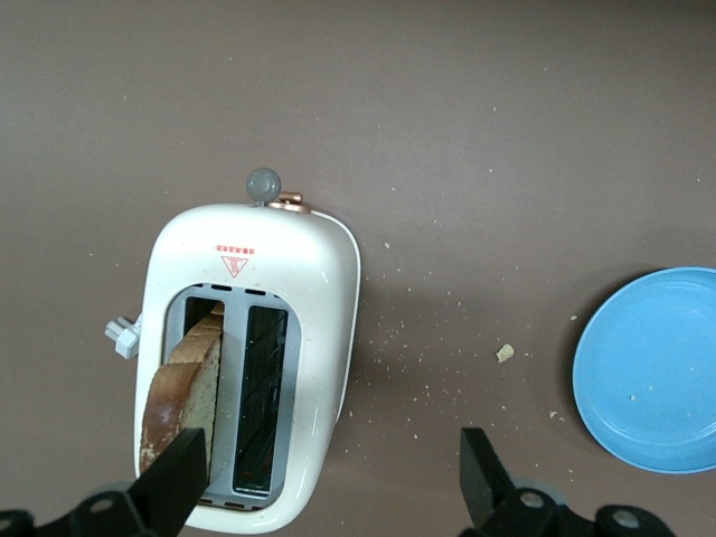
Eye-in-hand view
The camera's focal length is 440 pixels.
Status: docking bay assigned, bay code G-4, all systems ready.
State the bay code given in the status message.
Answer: G-4
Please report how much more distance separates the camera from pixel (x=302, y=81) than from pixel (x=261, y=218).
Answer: About 14.0 cm
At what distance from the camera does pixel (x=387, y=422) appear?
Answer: About 44.5 cm
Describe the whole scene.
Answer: A white toaster with bread in one of its two slots sits on a brownish-grey surface, and a round blue plate is at the right edge. Crumbs are scattered between them. Two black gripper fingers reach in from the bottom of the view.
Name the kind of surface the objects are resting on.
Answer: A plain brownish-grey surface with crumbs
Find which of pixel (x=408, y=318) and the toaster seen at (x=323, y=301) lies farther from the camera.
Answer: Pixel (x=408, y=318)
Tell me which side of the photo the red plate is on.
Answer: The plate is blue, not red, and it is on the right side of the photo.
